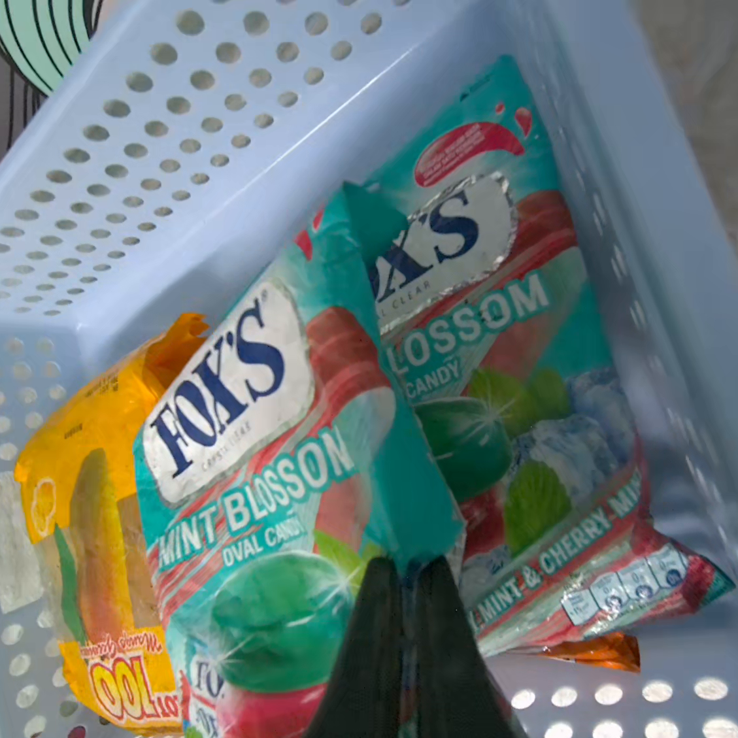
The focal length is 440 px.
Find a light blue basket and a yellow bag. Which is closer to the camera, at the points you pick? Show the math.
Light blue basket: pixel (218, 110), depth ≈ 19.0 cm
Yellow bag: pixel (74, 467), depth ≈ 21.4 cm
Comparison: 19.0 < 21.4
Closer to the camera: light blue basket
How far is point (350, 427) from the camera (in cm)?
10.2
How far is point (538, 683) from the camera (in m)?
0.165
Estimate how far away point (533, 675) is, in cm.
16.6
